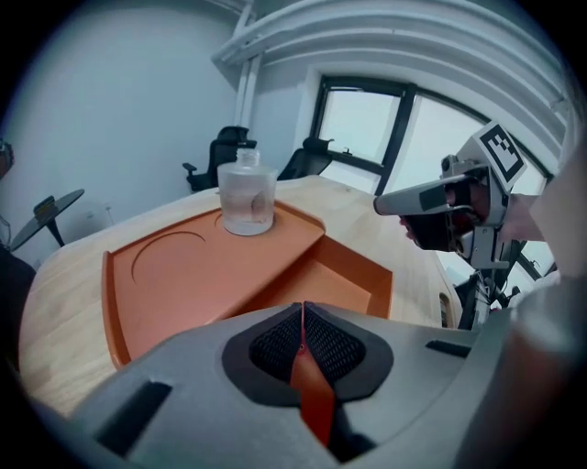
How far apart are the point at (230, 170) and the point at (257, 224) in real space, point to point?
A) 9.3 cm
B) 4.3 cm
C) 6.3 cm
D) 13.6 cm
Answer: C)
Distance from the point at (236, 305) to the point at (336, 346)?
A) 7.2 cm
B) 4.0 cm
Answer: A)
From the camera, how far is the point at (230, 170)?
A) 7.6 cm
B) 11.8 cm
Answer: B)
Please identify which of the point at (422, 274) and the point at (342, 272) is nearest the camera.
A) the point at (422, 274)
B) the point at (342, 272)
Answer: B)
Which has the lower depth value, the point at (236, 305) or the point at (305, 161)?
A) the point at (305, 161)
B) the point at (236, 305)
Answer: B)
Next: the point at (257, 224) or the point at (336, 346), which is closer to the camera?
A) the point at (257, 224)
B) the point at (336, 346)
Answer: B)
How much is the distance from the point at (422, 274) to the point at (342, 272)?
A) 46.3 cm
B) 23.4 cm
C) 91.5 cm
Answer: B)
